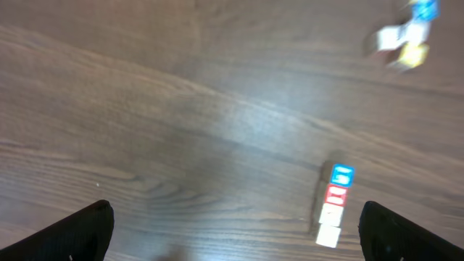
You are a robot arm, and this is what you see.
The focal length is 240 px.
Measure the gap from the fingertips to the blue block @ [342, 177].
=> 30 cm.
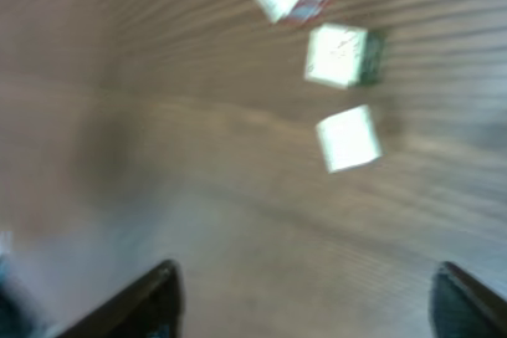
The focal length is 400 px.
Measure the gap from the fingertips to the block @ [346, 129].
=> 14 cm.
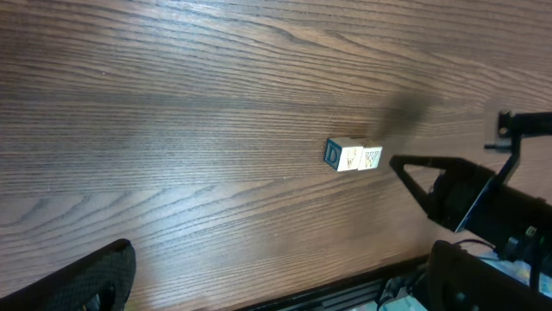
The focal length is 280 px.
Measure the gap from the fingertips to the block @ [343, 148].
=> 23 cm.
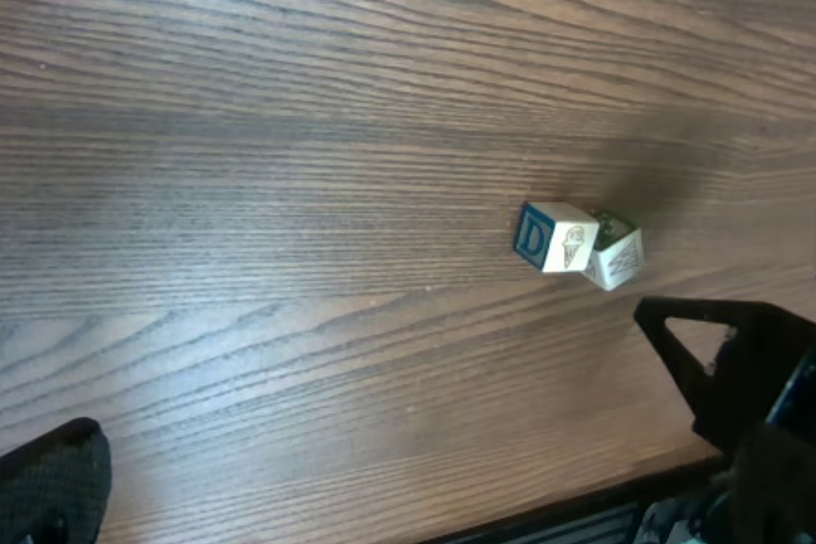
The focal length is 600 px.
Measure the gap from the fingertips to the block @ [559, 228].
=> 23 cm.
